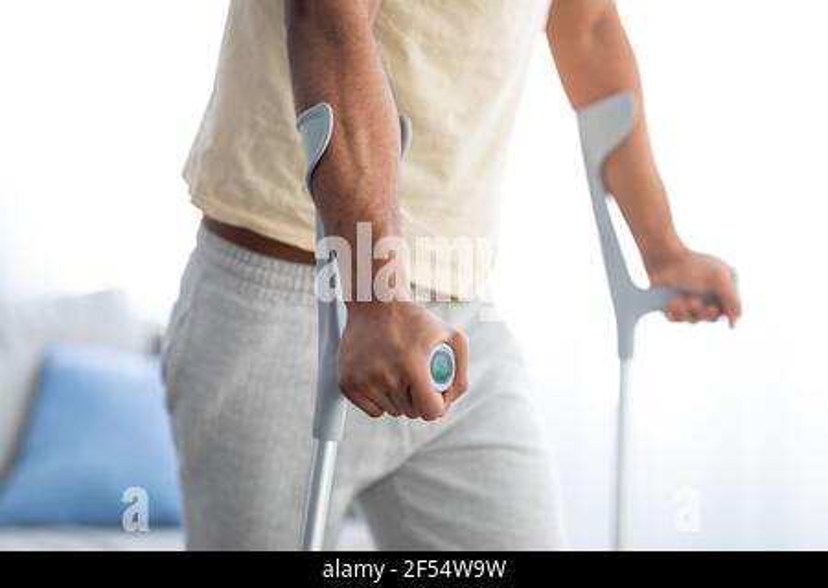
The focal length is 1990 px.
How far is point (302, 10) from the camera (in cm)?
175.3
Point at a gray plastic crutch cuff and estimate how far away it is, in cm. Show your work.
Location: (595, 155)
Opposite edges: (598, 101), (633, 353)
Size in pixels = √((633 − 598)² + (353 − 101)²) = 254 px
Real size ≈ 28.4 cm
Distance = focal length × real size ÷ size in pixels = 1990 × 28.4 ÷ 254 = 222.5 cm
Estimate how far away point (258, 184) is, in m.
1.90
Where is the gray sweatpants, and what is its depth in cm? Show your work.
Location: (376, 460)
Opposite edges: (166, 357), (556, 508)
Size in pixels = √((556 − 166)² + (508 − 357)²) = 418 px
Real size ≈ 40.9 cm
Distance = focal length × real size ÷ size in pixels = 1990 × 40.9 ÷ 418 = 194.7 cm
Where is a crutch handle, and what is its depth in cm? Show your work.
Location: (337, 309)
Opposite edges: (326, 103), (341, 438)
Size in pixels = √((341 − 326)² + (438 − 103)²) = 335 px
Real size ≈ 29.2 cm
Distance = focal length × real size ÷ size in pixels = 1990 × 29.2 ÷ 335 = 173.5 cm
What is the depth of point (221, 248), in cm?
193.6
